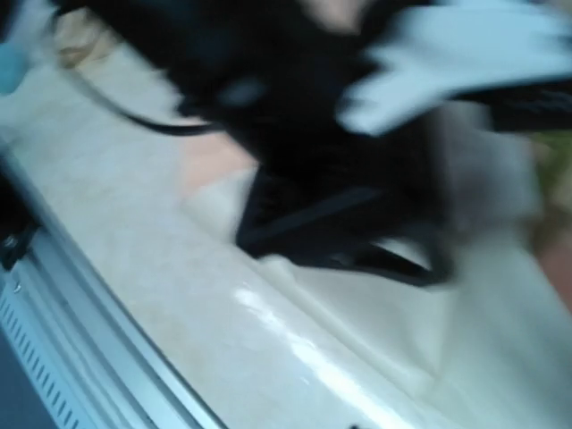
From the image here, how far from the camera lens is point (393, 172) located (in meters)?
0.144

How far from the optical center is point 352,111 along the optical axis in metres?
0.149

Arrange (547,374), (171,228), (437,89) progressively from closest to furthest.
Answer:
(437,89) < (547,374) < (171,228)

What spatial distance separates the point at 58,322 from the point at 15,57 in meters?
0.325

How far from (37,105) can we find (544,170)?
1.581ft

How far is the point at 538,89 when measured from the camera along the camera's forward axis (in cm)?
12.2

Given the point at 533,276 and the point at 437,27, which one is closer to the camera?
the point at 437,27

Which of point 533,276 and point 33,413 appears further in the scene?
point 33,413

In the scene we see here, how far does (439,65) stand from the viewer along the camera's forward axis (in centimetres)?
13.8

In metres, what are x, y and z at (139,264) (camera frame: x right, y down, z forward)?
(-0.108, 0.037, 0.337)

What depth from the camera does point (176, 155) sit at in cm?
33.8

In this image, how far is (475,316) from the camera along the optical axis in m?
0.219

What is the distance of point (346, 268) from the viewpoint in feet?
0.644

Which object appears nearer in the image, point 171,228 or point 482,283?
point 482,283

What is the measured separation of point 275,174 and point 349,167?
31mm

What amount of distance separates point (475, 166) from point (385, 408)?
0.139 meters

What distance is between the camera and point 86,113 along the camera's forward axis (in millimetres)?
407

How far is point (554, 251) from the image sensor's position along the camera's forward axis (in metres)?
0.206

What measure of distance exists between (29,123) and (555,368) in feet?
1.707

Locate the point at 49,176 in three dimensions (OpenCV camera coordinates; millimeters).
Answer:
(-229, -38, 420)

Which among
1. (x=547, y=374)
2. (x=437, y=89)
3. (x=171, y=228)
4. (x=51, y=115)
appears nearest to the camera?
(x=437, y=89)

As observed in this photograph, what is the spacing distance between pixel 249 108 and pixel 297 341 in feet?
0.540

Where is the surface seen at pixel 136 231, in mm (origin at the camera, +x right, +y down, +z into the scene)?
(-113, 13, 344)
